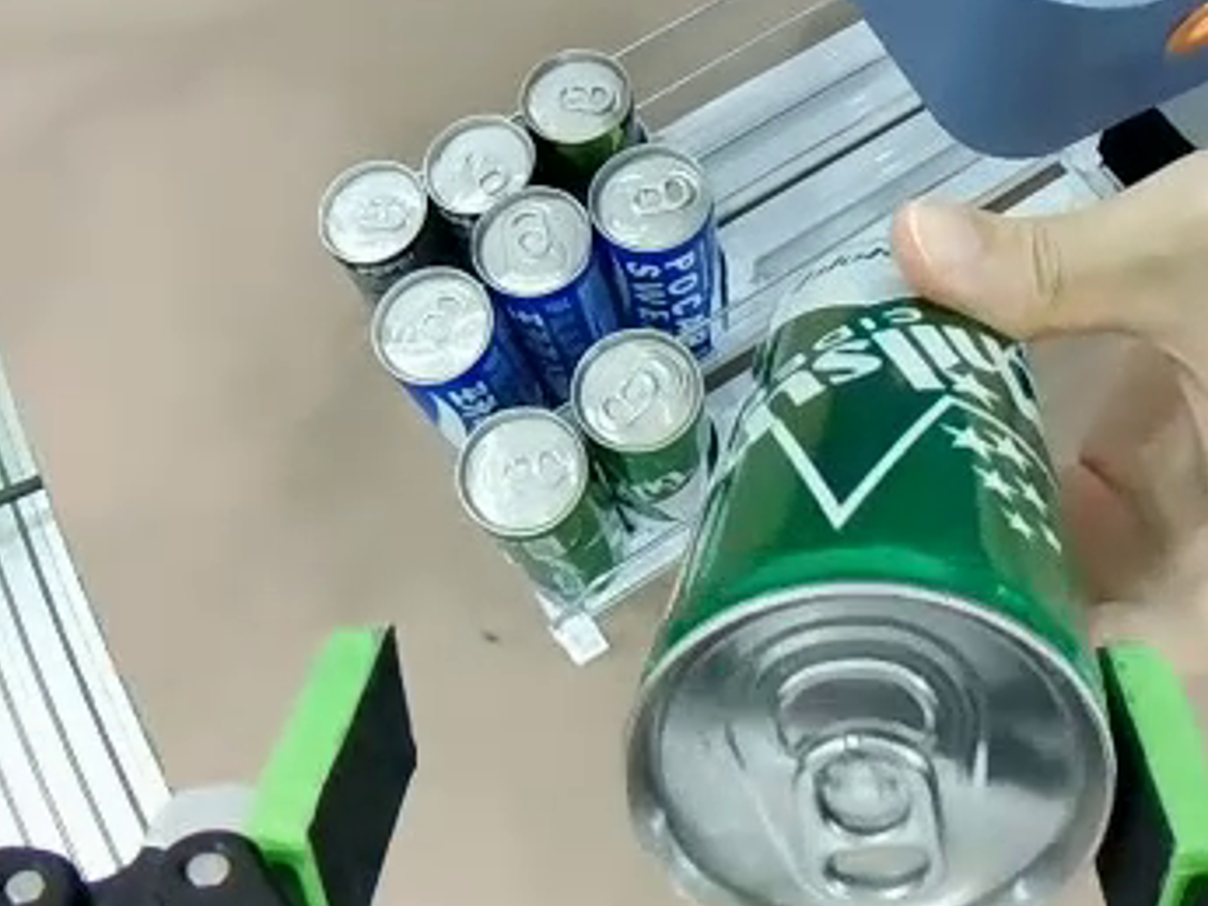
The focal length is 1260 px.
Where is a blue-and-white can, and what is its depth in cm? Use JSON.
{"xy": [533, 239], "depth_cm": 52.0}
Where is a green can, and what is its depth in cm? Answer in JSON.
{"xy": [526, 473], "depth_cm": 47.9}
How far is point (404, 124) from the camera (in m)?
0.717
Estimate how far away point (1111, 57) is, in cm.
34.5
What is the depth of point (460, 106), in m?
0.719
